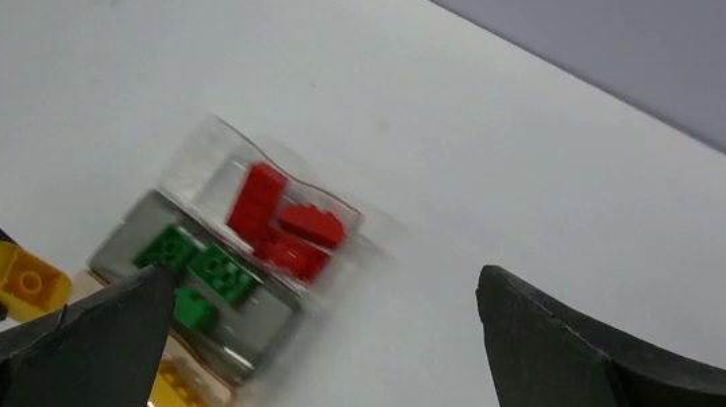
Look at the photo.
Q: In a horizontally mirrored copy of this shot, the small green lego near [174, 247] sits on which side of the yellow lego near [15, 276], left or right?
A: left
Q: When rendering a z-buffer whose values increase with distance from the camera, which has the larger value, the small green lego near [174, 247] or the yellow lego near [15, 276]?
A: the small green lego
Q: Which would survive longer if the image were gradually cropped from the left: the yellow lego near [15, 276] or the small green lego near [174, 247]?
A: the small green lego
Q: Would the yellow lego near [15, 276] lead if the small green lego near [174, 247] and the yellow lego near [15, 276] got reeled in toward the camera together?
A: yes
